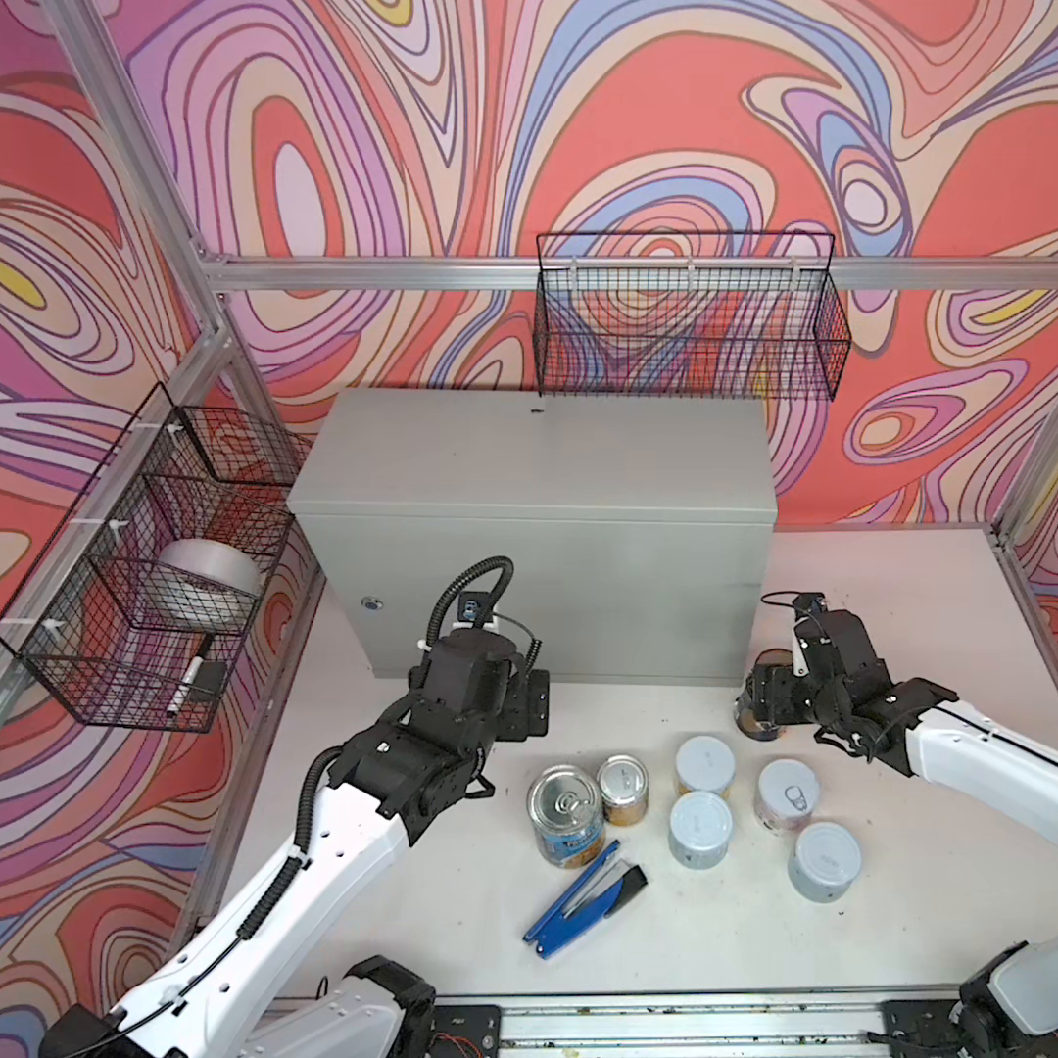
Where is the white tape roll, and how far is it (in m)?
(194, 580), 0.704 m
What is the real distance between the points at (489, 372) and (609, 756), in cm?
58.8
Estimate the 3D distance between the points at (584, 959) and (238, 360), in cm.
89.5
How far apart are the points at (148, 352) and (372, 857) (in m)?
0.700
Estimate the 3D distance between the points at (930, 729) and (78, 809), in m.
0.821
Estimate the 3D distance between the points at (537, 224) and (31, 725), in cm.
77.2
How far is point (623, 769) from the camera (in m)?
0.875
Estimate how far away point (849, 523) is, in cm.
128.5
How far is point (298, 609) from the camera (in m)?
1.181
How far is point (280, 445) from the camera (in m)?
1.075
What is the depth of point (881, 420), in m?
1.141
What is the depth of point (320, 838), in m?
0.480
